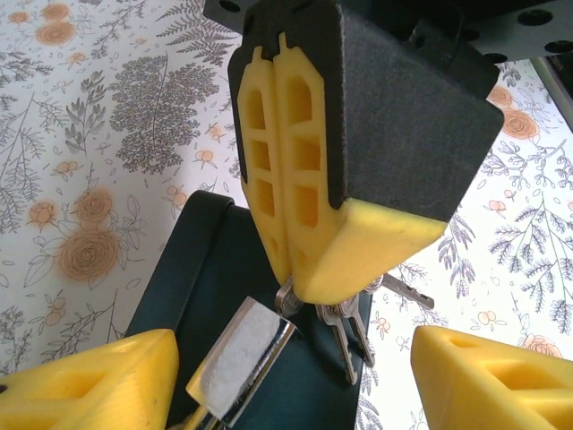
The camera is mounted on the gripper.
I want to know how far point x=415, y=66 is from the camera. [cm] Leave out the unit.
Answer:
6.9
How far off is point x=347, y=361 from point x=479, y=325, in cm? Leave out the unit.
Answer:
18.0
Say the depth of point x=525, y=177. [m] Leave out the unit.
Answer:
0.309
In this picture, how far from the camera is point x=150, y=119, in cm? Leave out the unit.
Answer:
32.5
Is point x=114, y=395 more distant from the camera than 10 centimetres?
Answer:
no
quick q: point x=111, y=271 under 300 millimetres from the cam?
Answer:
yes
